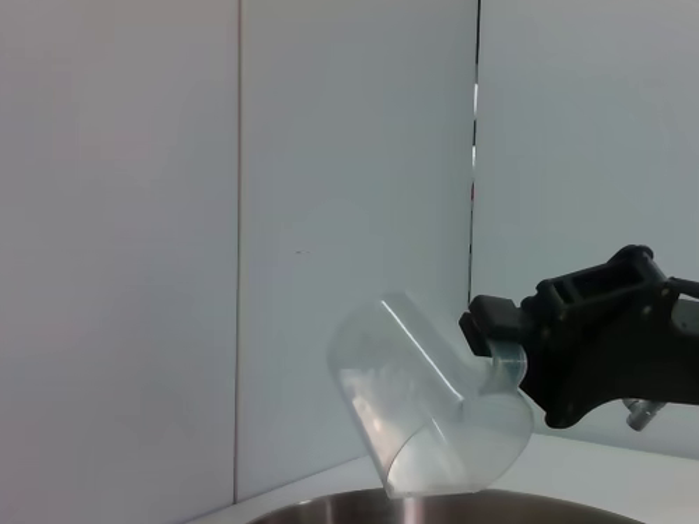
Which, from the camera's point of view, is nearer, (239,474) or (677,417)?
(239,474)

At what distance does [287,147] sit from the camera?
0.734 meters

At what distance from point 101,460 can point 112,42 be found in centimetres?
28.3

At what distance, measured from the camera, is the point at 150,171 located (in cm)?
61.2

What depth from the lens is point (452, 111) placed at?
3.158 feet

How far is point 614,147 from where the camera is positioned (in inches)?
35.82

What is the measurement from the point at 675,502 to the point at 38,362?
0.522 meters

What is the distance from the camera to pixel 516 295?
3.219 feet

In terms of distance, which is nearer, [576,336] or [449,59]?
[576,336]

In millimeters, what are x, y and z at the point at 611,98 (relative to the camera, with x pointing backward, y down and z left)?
(-911, -174, -279)

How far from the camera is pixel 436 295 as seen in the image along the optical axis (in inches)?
37.49

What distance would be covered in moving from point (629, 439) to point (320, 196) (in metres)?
0.427

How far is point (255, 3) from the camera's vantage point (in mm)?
696

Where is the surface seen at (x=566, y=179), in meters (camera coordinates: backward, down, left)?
(-0.943, -0.091, -0.241)

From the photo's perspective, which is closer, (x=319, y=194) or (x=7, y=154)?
(x=7, y=154)

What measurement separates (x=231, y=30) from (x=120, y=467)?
1.117ft

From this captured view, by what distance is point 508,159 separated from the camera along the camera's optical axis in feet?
3.234

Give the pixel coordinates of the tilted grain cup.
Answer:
[425, 421]
